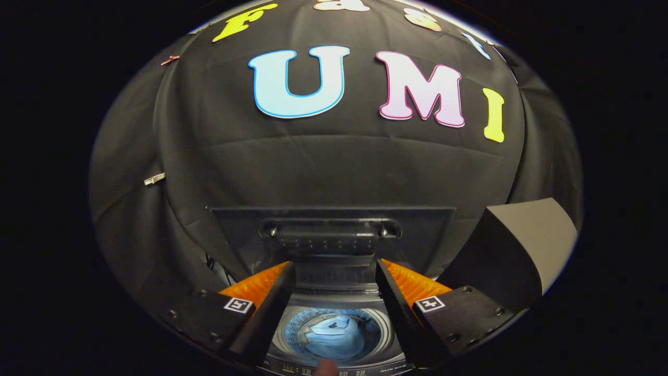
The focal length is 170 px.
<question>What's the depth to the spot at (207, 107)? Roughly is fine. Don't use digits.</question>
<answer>Three hundred eighty-six millimetres</answer>
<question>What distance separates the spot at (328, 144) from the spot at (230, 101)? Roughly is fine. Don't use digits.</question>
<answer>Three hundred eighty-three millimetres</answer>
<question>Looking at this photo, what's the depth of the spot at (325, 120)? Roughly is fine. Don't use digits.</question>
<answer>Four hundred seventy-three millimetres</answer>
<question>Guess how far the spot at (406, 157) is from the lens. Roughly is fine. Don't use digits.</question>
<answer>Five hundred forty-six millimetres</answer>
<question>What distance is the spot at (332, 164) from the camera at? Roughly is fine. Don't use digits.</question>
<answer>Five hundred forty-two millimetres</answer>
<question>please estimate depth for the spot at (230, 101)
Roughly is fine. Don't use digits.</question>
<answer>Three hundred ninety-four millimetres</answer>
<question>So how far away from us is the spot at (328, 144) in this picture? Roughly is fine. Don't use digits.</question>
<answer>Five hundred eleven millimetres</answer>
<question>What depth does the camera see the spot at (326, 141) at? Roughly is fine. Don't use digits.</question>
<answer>Five hundred five millimetres</answer>
